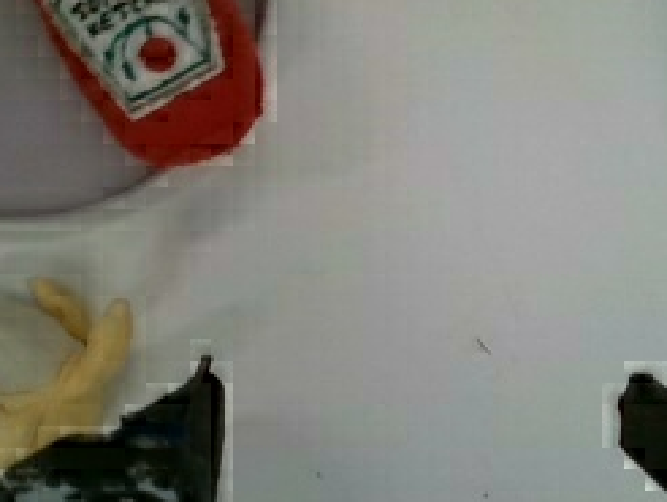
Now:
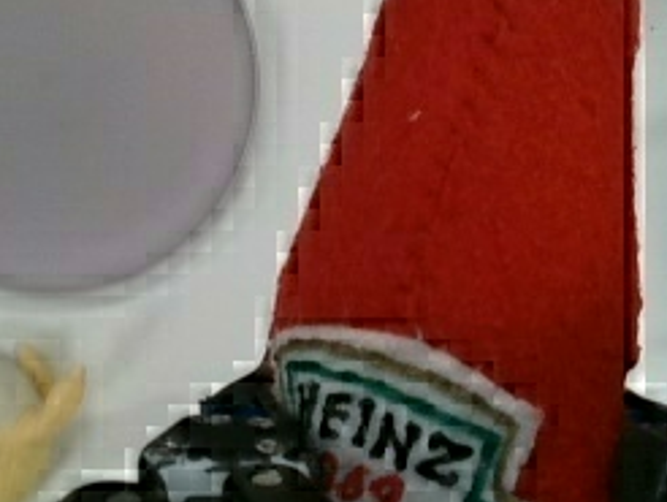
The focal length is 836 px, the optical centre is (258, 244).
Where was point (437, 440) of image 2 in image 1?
moved
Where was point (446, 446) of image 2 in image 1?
moved
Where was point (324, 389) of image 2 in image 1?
moved
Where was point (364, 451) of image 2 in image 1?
moved
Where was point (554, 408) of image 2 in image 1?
moved
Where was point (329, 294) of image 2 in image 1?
moved
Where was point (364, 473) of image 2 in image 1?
moved
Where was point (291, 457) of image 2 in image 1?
on the gripper
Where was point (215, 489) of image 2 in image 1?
on the gripper
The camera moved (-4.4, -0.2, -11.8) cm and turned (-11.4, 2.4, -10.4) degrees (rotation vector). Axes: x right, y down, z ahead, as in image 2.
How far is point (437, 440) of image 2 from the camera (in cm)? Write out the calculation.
Match in image 1: it moved, so can't triangulate
Depth by eye ≈ 13.6 cm
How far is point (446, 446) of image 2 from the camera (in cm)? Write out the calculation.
Match in image 1: it moved, so can't triangulate
Depth by eye ≈ 13.6 cm
